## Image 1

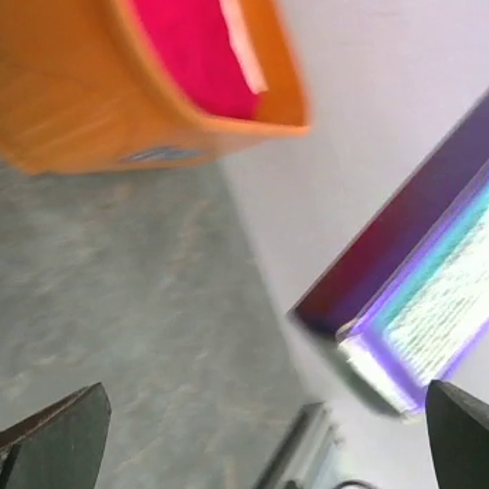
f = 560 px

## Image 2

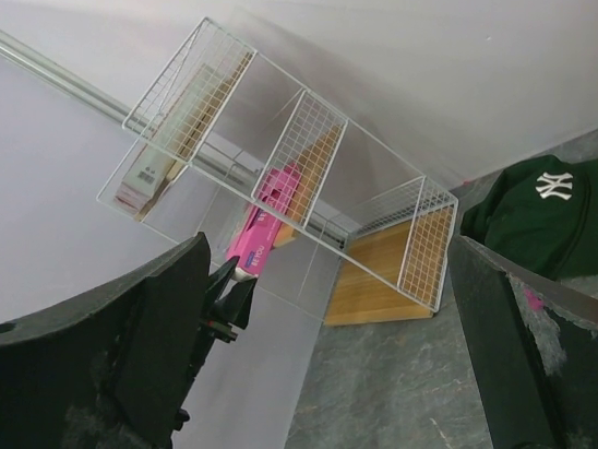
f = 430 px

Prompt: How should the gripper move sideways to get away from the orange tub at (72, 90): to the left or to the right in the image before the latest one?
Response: right

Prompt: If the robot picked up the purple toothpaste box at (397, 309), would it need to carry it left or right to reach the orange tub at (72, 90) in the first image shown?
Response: left

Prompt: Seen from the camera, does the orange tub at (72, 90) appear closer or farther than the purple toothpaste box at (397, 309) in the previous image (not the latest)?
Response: farther

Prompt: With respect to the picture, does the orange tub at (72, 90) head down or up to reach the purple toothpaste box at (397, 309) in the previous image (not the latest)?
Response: down

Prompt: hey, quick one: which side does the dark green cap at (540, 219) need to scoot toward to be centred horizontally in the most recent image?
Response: left

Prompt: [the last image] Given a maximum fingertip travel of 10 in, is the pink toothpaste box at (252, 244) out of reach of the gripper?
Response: yes

